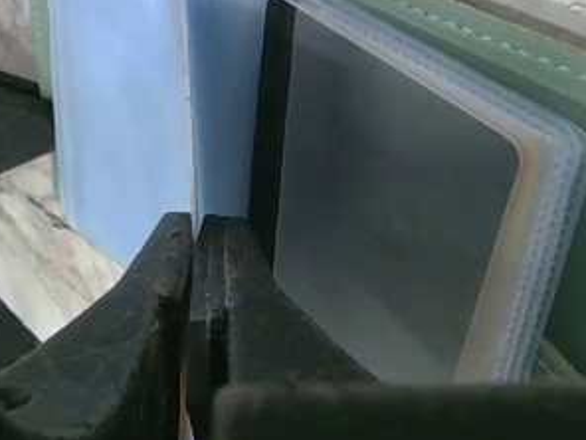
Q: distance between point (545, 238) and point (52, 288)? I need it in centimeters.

Approximately 20.5 centimeters.

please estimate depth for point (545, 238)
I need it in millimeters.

Roughly 124 millimeters.

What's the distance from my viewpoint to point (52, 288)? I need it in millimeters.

It's about 291 millimeters away.

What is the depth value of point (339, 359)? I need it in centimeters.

It's about 8.7 centimeters away.

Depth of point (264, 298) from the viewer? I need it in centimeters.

It's roughly 10.4 centimeters from the lens.

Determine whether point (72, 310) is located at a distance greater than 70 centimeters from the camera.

nope

